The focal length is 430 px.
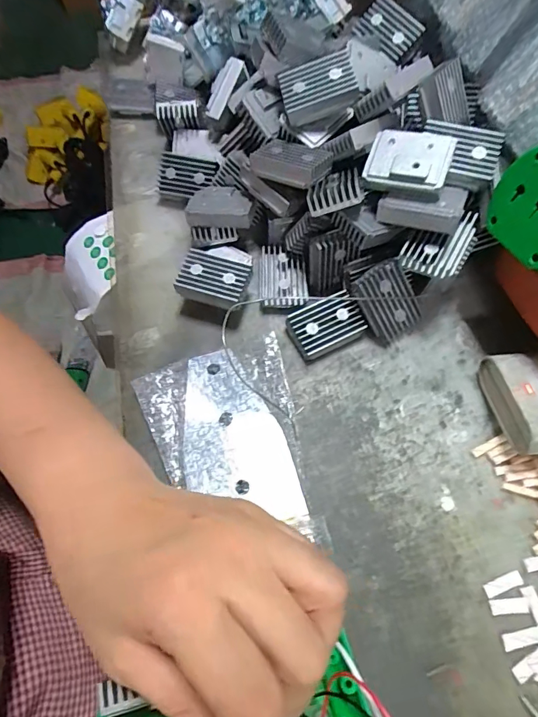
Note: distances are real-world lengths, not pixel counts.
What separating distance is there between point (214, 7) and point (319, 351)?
268 millimetres

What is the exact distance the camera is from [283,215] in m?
0.28

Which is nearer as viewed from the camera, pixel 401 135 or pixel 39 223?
pixel 401 135

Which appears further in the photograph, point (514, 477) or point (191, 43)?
point (191, 43)

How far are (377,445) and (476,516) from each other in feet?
0.22

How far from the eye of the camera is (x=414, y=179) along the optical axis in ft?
0.77

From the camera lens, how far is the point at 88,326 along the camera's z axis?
34.9cm

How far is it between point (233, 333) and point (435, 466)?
0.15 m

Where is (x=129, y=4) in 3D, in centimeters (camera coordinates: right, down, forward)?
(-12.5, -31.8, 38.3)

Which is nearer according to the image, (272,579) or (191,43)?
(272,579)

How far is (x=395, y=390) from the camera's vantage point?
0.908 ft

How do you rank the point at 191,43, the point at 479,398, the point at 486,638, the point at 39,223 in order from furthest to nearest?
the point at 39,223 > the point at 191,43 > the point at 479,398 > the point at 486,638

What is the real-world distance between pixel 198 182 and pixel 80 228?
0.334ft

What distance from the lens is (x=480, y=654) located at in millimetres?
219

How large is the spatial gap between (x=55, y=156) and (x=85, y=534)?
139.9 centimetres

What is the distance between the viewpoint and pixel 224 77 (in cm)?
31.2

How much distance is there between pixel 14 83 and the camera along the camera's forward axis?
146.0 centimetres

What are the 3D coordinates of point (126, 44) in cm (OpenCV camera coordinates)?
(-13.4, -29.6, 40.1)

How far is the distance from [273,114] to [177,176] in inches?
3.44

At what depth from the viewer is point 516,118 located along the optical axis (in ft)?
0.80

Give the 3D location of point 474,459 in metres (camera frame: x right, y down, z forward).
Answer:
(0.124, 0.061, 0.258)

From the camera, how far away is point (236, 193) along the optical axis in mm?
299

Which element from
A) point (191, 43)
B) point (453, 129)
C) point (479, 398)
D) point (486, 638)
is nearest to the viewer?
point (486, 638)
